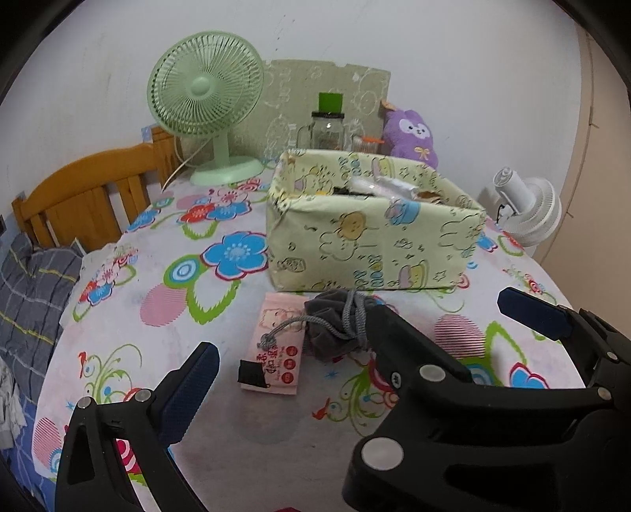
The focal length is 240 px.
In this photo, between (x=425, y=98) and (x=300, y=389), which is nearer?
(x=300, y=389)

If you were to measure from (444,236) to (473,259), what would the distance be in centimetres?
14.7

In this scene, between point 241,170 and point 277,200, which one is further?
point 241,170

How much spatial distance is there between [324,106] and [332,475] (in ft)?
1.861

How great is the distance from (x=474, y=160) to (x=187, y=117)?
0.856m

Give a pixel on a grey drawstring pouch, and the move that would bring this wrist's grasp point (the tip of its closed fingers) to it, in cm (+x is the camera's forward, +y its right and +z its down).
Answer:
(329, 327), offset (3.5, 0.8, 0.1)

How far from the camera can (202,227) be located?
1.033ft

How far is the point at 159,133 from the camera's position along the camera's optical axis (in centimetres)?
44.1

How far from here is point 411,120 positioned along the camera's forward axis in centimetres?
50.6

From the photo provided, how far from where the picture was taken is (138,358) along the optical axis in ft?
0.520

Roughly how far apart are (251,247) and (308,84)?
1.616 feet

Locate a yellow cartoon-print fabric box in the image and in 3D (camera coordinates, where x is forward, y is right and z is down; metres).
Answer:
[371,244], at (0.189, 0.042, -0.024)

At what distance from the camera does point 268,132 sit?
1.806ft

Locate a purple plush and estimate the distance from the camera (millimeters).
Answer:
[410,134], 494 millimeters

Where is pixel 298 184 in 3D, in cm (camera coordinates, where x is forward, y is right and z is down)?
(29.9, -2.5, -11.8)

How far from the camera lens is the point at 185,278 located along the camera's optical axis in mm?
236

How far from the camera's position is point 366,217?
0.171 m

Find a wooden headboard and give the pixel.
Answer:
(91,197)

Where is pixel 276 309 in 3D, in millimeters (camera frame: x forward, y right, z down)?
(202, -35, 29)

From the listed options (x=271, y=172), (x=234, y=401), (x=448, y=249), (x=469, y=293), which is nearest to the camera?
(x=234, y=401)

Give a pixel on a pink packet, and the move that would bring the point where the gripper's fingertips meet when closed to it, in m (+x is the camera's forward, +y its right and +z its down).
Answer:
(276,351), offset (0.040, -0.030, 0.021)

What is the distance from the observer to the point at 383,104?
51.0cm

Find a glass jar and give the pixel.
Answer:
(327,130)
